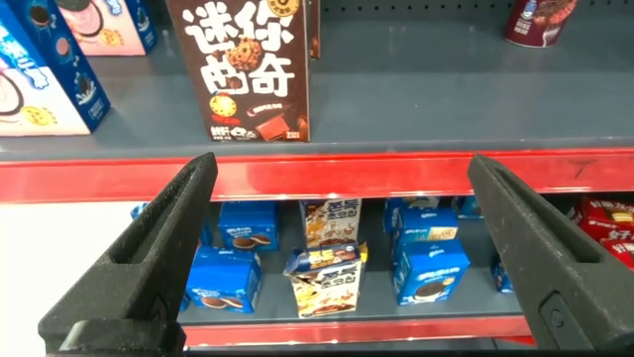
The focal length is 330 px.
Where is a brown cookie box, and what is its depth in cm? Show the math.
Pixel: (253, 69)
Opposite edges: (188, 70), (307, 70)
Size in the image = 307 - 188 = 119 px
True size: about 9.8 cm
Distance from the camera = focal length * true size / size in the image = 330 * 9.8 / 119 = 27.2 cm
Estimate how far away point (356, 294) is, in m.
0.573
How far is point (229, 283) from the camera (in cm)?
58.1
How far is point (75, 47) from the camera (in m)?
0.283
